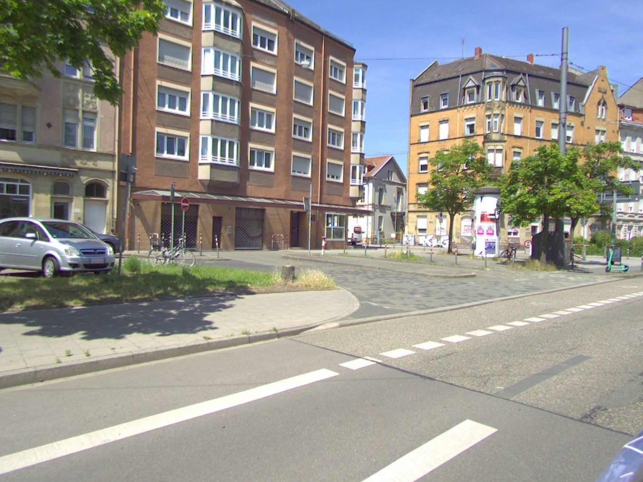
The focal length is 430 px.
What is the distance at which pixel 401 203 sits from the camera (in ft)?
197

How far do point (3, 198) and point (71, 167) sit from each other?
6.36 metres

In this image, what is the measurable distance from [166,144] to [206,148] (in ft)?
13.9

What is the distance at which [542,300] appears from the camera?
1098 cm

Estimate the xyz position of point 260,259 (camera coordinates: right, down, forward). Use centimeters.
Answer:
(-303, 86, 2091)

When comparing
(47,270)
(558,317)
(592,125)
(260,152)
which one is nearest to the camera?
(558,317)

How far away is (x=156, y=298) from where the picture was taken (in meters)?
8.16

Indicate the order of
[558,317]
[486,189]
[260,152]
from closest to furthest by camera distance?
[558,317]
[486,189]
[260,152]

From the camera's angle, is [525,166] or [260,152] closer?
[525,166]

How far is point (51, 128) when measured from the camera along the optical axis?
69.3ft

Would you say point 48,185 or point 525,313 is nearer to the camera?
point 525,313

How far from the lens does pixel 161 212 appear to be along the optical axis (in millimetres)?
25394

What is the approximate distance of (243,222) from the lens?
3186 centimetres

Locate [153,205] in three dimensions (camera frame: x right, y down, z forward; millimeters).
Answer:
(-9920, -2026, 24702)

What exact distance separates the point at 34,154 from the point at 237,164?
1169cm

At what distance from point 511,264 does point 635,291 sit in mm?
7624

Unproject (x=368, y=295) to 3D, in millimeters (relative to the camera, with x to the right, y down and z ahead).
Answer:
(1134, 1298, 10656)

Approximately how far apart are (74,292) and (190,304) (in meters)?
2.64

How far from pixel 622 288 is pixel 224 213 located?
21.2m

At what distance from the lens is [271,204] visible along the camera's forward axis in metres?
28.2

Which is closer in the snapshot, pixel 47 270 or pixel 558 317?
pixel 558 317

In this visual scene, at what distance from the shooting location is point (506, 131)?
4526cm

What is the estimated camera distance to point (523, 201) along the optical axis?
67.8 feet
